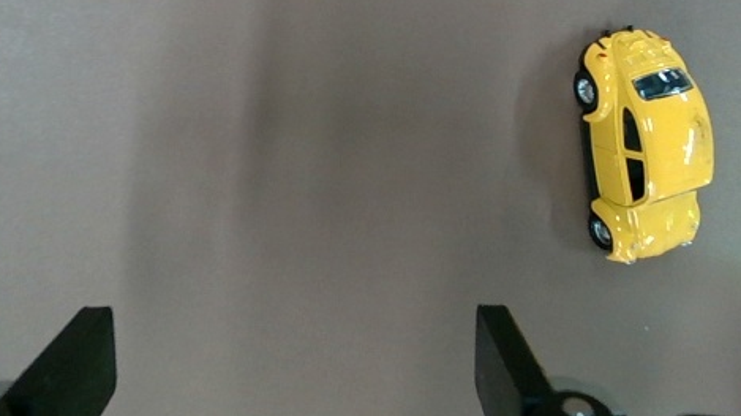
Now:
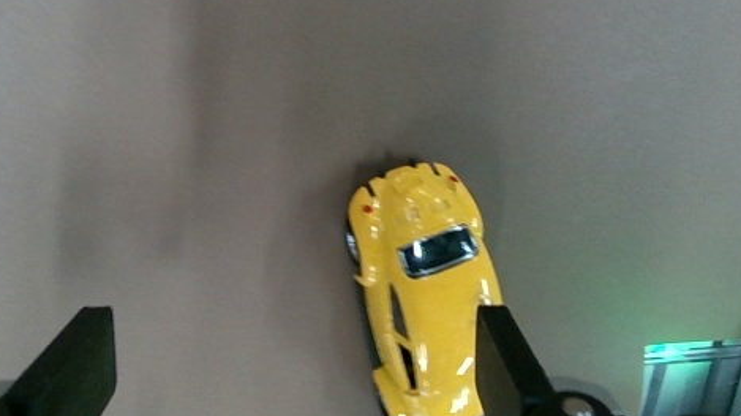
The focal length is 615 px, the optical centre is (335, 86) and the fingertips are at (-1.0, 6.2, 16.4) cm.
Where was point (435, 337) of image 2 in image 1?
[664, 146]
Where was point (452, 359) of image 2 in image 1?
[675, 166]
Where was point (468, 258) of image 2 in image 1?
[686, 89]
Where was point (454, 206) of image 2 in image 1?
[669, 56]
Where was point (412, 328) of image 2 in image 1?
[645, 140]
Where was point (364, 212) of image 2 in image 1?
[599, 58]
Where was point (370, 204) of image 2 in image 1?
[603, 53]
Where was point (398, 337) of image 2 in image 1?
[629, 153]
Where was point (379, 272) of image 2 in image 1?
[614, 102]
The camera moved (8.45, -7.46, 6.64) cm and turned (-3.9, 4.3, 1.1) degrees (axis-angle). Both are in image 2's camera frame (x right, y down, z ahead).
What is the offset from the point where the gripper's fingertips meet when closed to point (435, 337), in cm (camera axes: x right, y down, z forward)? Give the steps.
Same point in image 1: (664, 146)
Lens distortion: small
With the camera's turn undone = (664, 146) rotated by (3.9, -4.3, -1.1) degrees = (606, 97)
Parallax in y = 97 − 337 = -240 px
Pixels from centre = 97 − 86 = 11 px
Depth = (focal length × move down − pixels from centre × move ahead) ÷ parallax = (615 × (-7.46) − 11 × 6.64) ÷ (-240) = (-4587.9 − 73.04) ÷ (-240) = -4660.94 ÷ (-240) = 19.4 cm
Right of the camera = (x − centre x) × depth ÷ focal length = (435 − 335) × 19.4 ÷ 615 = 3.2 cm
Down from the camera = (y − centre y) × depth ÷ focal length = (337 − 86) × 19.4 ÷ 615 = 7.9 cm
From the fingertips = (right, down, depth) − fingertips = (3.2, 7.9, 19.4) − (-1.0, 6.2, 16.4) = (4.2, 1.7, 3.0) cm
Between the fingers? no
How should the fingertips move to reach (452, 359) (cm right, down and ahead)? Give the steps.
Same point in image 1: (675, 166)
Lens distortion: small
With the camera's turn undone = (675, 166) rotated by (3.9, -4.3, -1.1) degrees = (616, 116)
Parallax in y = 116 − 359 = -243 px
Pixels from centre = 116 − 86 = 30 px
Depth = (focal length × move down − pixels from centre × move ahead) ÷ parallax = (615 × (-7.46) − 30 × 6.64) ÷ (-243) = (-4587.9 − 199.2) ÷ (-243) = -4787.1 ÷ (-243) = 19.7 cm
Right of the camera = (x − centre x) × depth ÷ focal length = (452 − 335) × 19.7 ÷ 615 = 3.7 cm
Down from the camera = (y − centre y) × depth ÷ focal length = (359 − 86) × 19.7 ÷ 615 = 8.7 cm
From the fingertips = (right, down, depth) − fingertips = (3.7, 8.7, 19.7) − (-1.0, 6.2, 16.4) = (4.7, 2.5, 3.3) cm
Between the fingers? no
